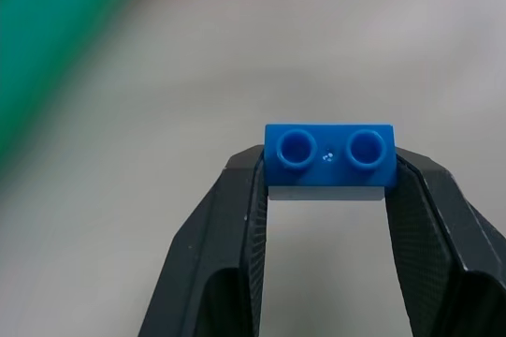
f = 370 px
[INFO] the small blue block width: 0.6in
[INFO] true length of the small blue block: 1.2in
[INFO] the small blue block distance to camera: 3.5in
